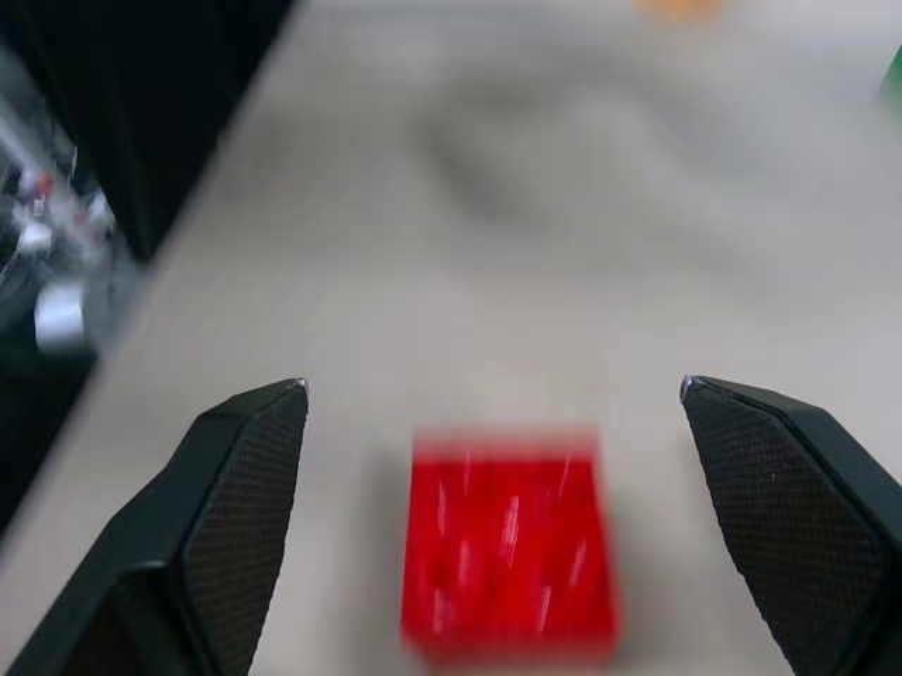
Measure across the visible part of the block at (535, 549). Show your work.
Real size: about 3.3 cm
Edge pixels: (405, 551), (608, 548)
Size in the image = sqrt((608 - 405)^2 + (551 - 548)^2) = 203 px
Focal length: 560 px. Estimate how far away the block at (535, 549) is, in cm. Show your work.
Distance from the camera = focal length * real size / size in the image = 560 * 3.3 / 203 = 9.1 cm
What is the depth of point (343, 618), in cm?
9.0
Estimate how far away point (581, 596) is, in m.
0.085
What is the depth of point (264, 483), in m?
0.077
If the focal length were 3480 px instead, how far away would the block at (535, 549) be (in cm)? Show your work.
Distance from the camera = focal length * real size / size in the image = 3480 * 3.3 / 203 = 56.6 cm
